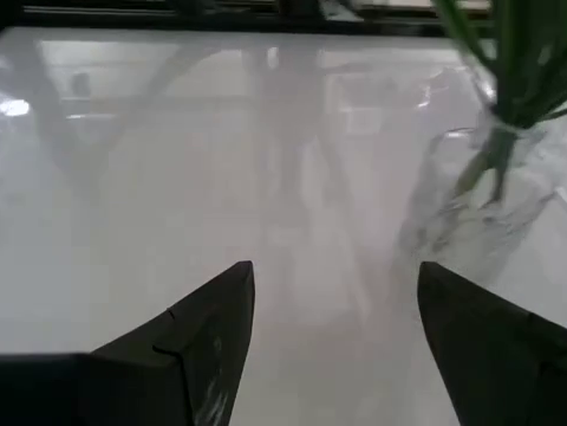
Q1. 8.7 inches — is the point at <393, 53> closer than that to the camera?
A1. No.

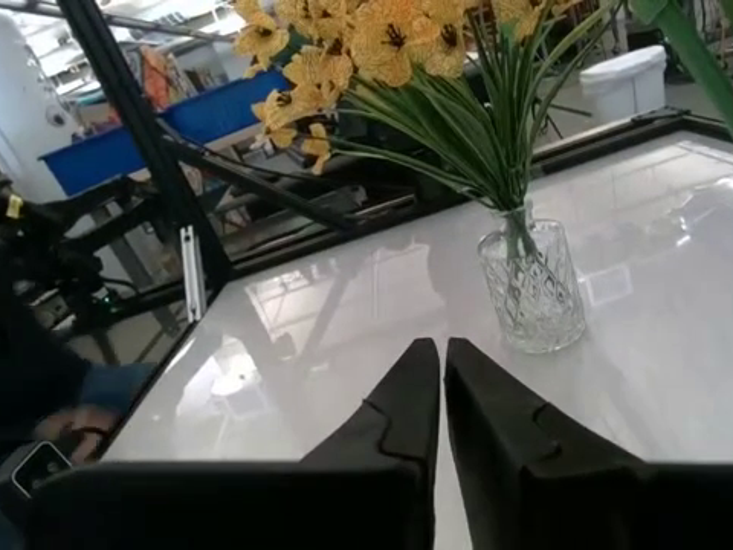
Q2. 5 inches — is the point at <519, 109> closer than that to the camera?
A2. No.

